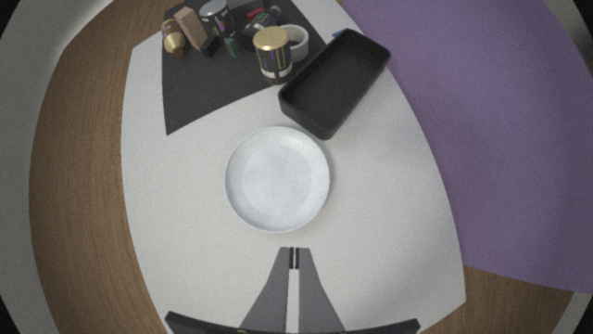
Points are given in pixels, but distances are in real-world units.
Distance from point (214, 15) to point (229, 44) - 93 mm
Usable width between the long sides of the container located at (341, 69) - 117 mm
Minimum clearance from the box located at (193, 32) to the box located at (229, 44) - 96 mm
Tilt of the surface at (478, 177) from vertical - 0°
